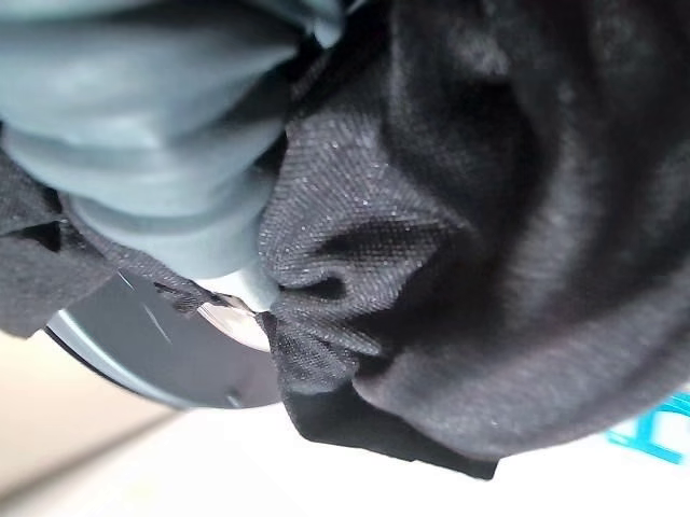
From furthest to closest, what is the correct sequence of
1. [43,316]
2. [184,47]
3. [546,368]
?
[43,316]
[546,368]
[184,47]

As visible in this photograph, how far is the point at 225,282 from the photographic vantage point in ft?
0.26

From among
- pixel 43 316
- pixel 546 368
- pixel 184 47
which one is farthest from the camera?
pixel 43 316

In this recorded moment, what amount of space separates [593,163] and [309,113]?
47mm

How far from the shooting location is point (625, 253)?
0.06 metres

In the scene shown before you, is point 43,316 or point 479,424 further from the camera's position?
point 43,316

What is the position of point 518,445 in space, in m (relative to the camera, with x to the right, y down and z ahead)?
(0.041, 0.037, 0.074)

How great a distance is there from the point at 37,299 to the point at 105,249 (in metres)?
0.04

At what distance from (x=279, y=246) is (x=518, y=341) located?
51 millimetres

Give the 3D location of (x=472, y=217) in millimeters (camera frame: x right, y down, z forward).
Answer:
(27, -11, 63)

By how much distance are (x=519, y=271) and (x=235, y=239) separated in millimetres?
56

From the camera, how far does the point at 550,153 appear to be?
0.06 m

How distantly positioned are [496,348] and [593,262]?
0.074 feet

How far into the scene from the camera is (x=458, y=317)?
7.0 cm

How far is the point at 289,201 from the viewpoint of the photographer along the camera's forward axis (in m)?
0.07

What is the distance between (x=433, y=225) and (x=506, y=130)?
0.065 ft

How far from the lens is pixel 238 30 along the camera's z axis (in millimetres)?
47

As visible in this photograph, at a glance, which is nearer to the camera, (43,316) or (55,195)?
(55,195)

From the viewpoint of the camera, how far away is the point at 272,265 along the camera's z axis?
76 millimetres

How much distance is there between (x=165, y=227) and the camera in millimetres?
65

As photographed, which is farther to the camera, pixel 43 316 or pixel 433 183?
pixel 43 316

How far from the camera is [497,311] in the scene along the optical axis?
67mm

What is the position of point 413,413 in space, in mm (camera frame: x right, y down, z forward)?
(19, 32, 78)
